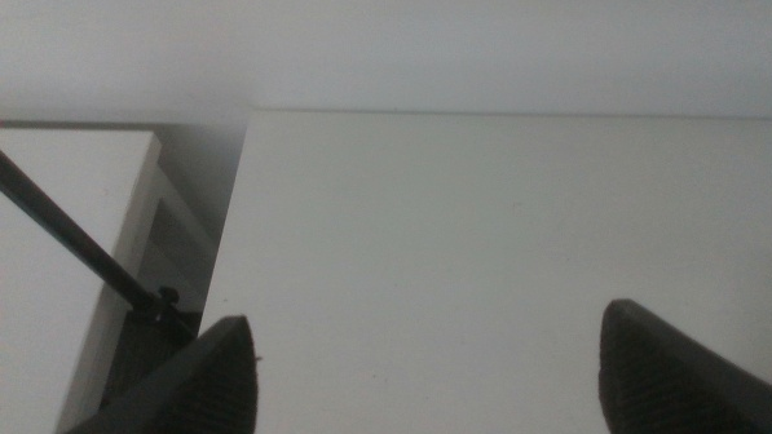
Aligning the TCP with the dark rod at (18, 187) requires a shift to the left.
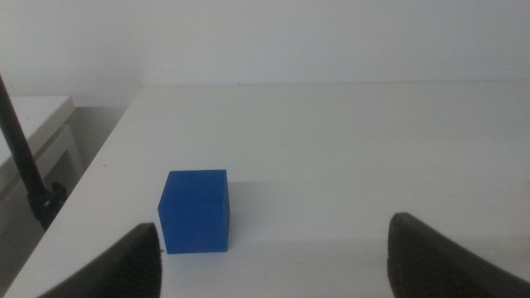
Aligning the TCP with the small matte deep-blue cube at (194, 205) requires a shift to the left.
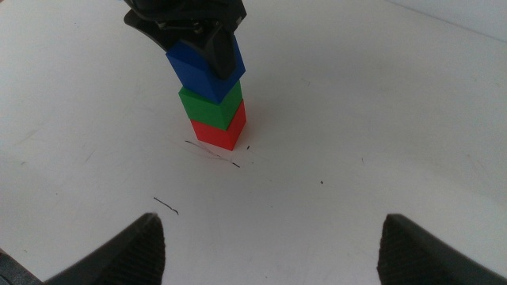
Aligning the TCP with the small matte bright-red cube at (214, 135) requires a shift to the left.
